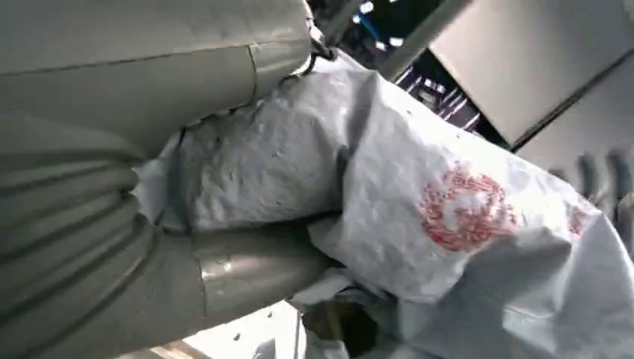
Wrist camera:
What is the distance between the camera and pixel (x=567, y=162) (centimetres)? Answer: Approximately 205.4cm.
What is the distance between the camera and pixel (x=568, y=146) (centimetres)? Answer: Approximately 203.6cm.
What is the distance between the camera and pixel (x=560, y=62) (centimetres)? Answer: Approximately 194.1cm.
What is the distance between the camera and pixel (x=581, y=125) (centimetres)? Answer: Approximately 199.1cm.
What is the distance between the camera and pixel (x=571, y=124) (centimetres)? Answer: Approximately 200.6cm.
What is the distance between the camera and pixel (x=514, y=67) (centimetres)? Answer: Approximately 200.8cm.
